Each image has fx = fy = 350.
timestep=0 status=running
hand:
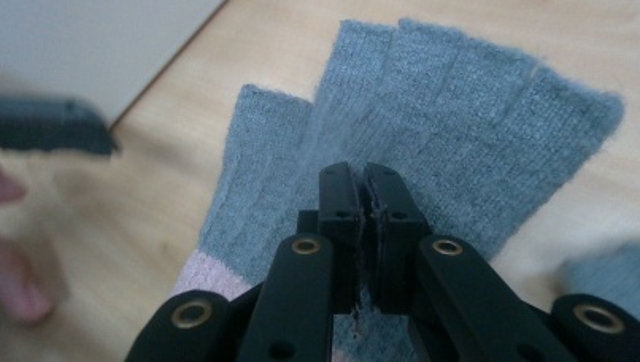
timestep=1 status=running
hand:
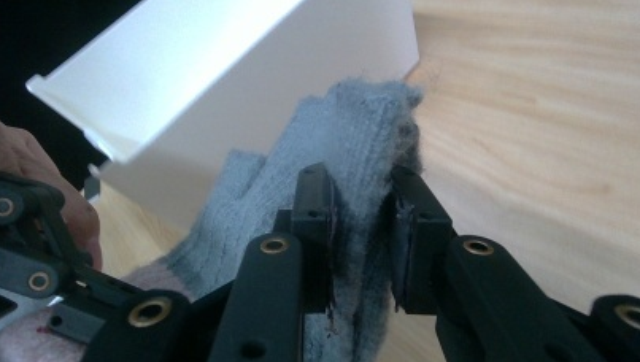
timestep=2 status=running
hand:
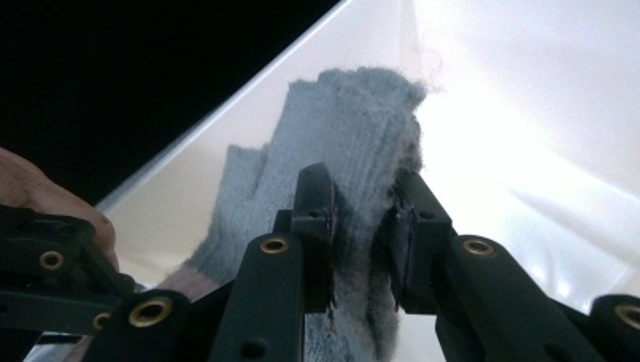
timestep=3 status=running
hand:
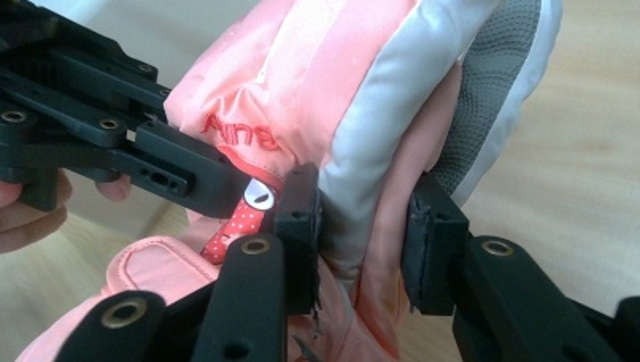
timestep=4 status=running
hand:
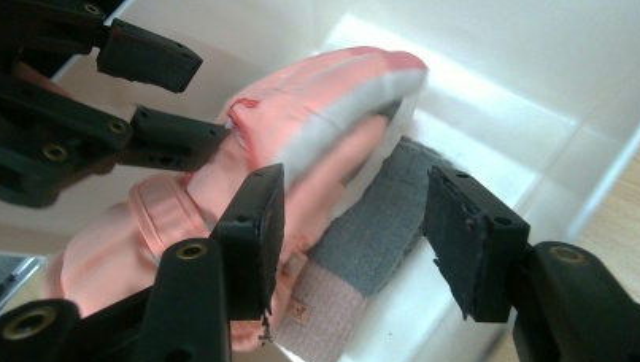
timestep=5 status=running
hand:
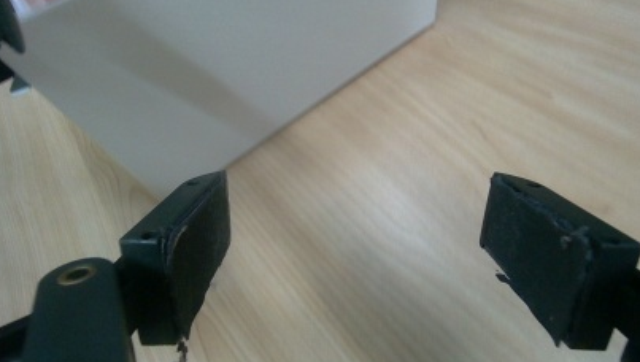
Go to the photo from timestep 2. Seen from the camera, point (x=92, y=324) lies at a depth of 0.10 m.
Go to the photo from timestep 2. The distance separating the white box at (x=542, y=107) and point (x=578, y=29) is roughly 0.06 m.
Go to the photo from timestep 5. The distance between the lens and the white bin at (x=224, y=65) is 0.21 m.
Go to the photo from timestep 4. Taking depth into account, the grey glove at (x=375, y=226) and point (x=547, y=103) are 0.14 m apart.
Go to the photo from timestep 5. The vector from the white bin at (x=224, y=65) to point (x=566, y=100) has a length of 0.24 m.
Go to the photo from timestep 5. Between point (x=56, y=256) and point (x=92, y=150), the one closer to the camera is point (x=56, y=256).
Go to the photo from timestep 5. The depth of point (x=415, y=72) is 0.29 m.
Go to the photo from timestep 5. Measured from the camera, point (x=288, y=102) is 0.26 m away.
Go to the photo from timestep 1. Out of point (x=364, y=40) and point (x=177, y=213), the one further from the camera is point (x=364, y=40).
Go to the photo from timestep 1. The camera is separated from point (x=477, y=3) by 0.38 m.
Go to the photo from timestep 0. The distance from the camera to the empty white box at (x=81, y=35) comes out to 0.17 m.
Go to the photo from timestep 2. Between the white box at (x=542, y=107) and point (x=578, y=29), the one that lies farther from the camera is the white box at (x=542, y=107).
